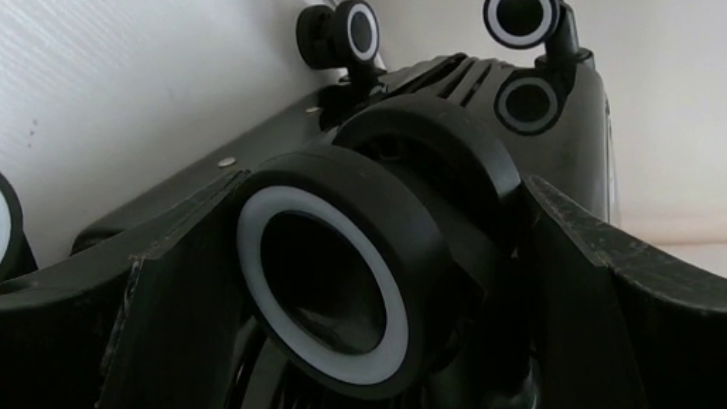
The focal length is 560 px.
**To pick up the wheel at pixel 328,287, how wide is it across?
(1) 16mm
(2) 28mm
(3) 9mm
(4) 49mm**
(4) 49mm

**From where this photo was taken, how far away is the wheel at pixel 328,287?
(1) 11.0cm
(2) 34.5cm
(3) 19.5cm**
(1) 11.0cm

